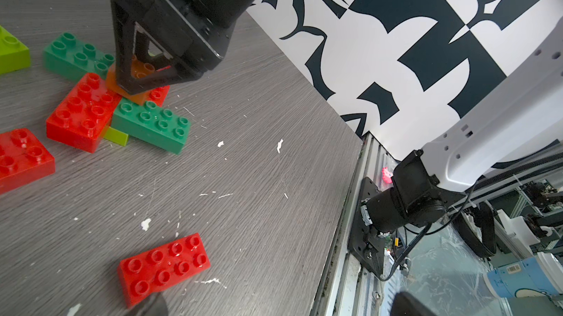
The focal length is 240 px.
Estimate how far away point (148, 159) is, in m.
0.247
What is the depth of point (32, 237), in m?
0.165
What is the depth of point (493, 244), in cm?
77.0
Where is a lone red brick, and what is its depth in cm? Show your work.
Position in the image: (163, 266)
Endpoints: (155, 248), (169, 287)
Span in pixels = √((169 − 155)² + (287 − 248)²) = 41 px
Physical span ≈ 3.1 cm
Distance = focal length × physical span / span in pixels = 240 × 3.1 / 41 = 18.1 cm
